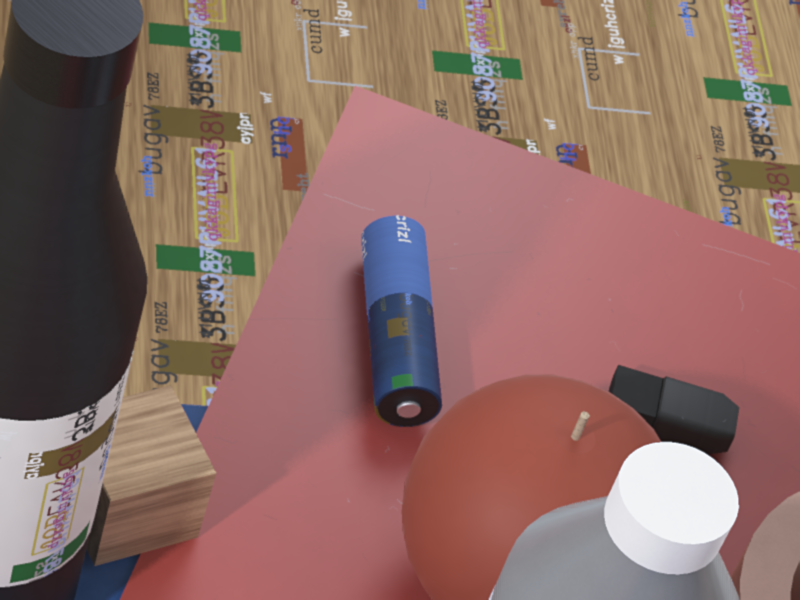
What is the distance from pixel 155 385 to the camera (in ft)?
5.559

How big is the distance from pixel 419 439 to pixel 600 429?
0.095 metres

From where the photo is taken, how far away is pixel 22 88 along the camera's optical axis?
0.646 m

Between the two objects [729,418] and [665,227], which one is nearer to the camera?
[729,418]

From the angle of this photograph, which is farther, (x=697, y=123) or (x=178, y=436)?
(x=697, y=123)

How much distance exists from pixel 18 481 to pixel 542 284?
0.837 ft

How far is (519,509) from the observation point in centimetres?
78.5

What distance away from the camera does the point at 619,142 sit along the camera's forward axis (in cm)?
191.3

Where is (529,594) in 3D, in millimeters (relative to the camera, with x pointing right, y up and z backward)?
(32, -73, -705)

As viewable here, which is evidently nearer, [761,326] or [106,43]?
[106,43]

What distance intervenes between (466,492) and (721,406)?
138 mm

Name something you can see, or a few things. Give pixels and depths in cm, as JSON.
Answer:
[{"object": "block", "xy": [151, 480], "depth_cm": 80.6}, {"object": "battery", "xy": [400, 322], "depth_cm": 88.2}]

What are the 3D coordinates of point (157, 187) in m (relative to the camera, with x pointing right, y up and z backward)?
(-0.154, 0.071, -1.796)

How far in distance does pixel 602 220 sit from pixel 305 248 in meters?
0.107

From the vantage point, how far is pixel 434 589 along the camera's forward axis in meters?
0.809

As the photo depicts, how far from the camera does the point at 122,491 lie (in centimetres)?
80.2

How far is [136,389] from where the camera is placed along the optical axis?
1.689m

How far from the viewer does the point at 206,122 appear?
6.041 ft
